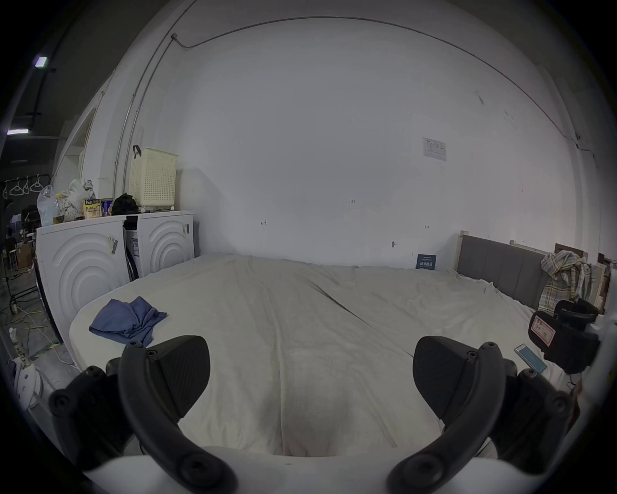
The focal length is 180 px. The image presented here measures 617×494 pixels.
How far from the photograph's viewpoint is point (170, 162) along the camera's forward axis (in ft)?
3.733

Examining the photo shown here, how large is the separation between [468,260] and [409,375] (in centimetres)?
114.0

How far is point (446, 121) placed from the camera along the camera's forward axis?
1.017 metres

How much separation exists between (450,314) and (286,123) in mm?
1572

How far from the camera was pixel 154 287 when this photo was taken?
25.10 inches

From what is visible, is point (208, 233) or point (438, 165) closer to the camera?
point (438, 165)

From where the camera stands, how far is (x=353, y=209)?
49.71 inches

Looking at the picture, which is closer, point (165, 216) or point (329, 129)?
point (165, 216)

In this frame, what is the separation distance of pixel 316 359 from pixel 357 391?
0.134 m

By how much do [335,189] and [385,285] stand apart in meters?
0.741

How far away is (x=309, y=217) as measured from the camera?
1309 mm

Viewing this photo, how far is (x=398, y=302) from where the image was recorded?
0.700 metres

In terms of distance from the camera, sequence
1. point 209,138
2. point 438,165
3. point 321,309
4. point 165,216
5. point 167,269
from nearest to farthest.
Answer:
point 321,309 → point 167,269 → point 165,216 → point 438,165 → point 209,138

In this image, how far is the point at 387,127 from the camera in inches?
44.06

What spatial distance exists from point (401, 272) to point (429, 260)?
0.366 meters

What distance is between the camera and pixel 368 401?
0.903 ft

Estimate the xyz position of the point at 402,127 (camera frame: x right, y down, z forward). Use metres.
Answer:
(0.724, -0.931, 1.099)

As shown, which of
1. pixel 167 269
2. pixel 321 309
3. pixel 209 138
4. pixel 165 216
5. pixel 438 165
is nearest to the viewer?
pixel 321 309

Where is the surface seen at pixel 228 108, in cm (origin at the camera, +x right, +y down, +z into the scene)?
(-70.8, -123.1, 121.7)

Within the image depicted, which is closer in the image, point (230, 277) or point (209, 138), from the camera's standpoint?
point (230, 277)

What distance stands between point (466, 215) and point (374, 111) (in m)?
1.118

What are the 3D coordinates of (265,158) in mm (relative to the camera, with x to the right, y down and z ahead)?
(-333, -679, 1272)

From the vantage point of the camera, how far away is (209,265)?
1.023m
